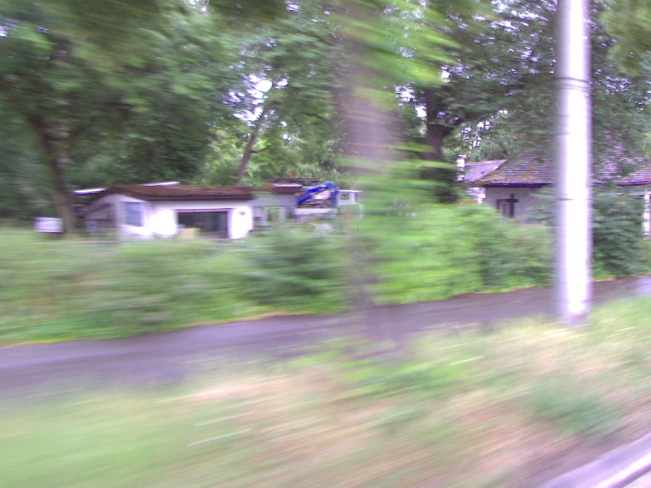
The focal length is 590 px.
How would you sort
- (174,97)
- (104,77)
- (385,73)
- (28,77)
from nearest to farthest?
1. (385,73)
2. (104,77)
3. (174,97)
4. (28,77)

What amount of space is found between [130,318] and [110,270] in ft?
2.29

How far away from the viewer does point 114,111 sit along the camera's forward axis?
18.9 metres

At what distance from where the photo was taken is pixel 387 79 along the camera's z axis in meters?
3.83

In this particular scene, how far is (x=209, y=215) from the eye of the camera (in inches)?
881

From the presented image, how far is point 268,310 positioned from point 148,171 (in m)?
26.5

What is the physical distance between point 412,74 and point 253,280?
4.89m

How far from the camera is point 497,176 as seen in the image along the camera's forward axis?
2941cm

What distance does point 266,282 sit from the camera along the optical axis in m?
7.89

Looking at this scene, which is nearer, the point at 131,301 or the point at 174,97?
the point at 131,301

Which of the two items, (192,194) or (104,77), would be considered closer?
(104,77)

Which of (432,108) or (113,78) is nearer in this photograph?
(113,78)

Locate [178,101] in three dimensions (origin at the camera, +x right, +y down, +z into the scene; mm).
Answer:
(-3900, -3684, 16088)

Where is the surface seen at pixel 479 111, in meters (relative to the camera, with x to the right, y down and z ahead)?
(5.56, -4.59, 20.86)

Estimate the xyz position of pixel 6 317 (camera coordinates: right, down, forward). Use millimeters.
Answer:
(-3322, 731, 6522)

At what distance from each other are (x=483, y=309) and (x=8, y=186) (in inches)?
649

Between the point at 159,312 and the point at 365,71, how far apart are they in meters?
4.17

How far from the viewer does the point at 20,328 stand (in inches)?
251

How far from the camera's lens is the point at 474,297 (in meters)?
9.78

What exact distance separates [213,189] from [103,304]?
1353cm

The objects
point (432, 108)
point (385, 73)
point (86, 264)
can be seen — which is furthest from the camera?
point (432, 108)

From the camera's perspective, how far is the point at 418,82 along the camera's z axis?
381 cm

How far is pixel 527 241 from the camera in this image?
10.6 meters
